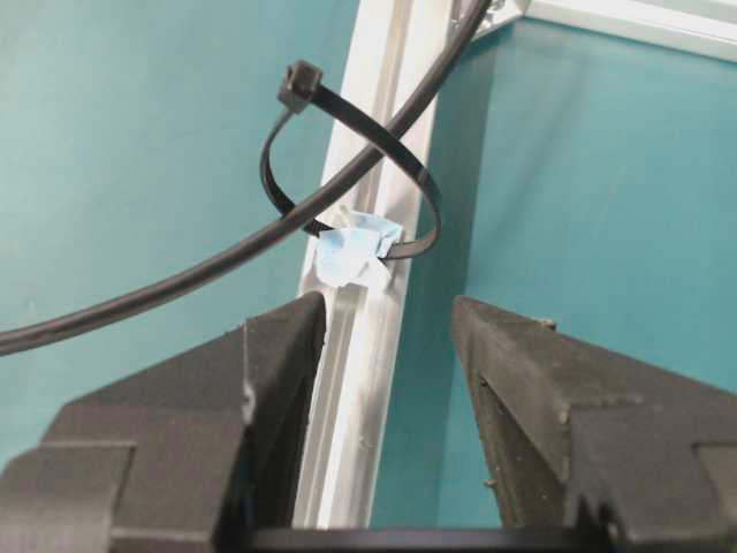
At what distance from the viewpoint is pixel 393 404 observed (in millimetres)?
223

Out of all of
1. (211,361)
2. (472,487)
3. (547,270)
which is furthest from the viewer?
(547,270)

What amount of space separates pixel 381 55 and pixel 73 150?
105mm

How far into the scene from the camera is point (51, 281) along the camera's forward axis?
0.749ft

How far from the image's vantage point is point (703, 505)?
66 mm

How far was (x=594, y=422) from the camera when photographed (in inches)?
3.12

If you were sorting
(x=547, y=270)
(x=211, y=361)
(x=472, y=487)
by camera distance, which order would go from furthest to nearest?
(x=547, y=270) → (x=472, y=487) → (x=211, y=361)

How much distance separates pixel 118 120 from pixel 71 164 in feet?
0.071

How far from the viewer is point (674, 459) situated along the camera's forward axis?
0.073 m

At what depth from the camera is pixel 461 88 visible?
0.874 ft

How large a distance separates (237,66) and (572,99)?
12.0cm

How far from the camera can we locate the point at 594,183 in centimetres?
25.8

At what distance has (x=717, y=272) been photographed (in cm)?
25.0

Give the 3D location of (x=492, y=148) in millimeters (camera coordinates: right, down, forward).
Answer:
(44, -48, 259)

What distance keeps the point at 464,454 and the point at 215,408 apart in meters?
0.150

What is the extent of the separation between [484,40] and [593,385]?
0.212 metres

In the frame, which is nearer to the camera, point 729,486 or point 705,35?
point 729,486

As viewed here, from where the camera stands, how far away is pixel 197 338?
22.6cm

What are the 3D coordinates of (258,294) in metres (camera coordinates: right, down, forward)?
(-0.033, 0.002, 0.233)

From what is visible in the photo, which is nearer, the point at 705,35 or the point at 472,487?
the point at 472,487

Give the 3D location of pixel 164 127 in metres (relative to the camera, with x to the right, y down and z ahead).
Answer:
(-0.067, -0.054, 0.252)

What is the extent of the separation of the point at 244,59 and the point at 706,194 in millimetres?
168
